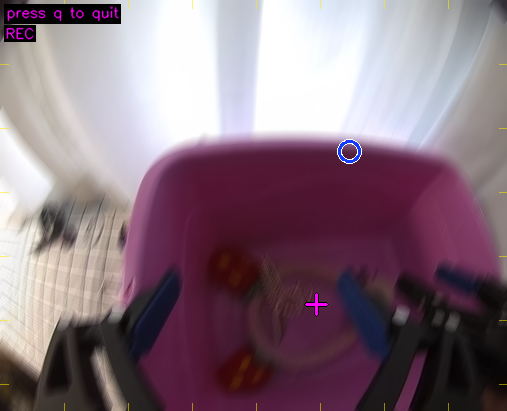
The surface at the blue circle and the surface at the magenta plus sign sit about 20.4 cm from each other.
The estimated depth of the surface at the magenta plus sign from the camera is 25.4 cm.
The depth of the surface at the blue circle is 16.7 cm.
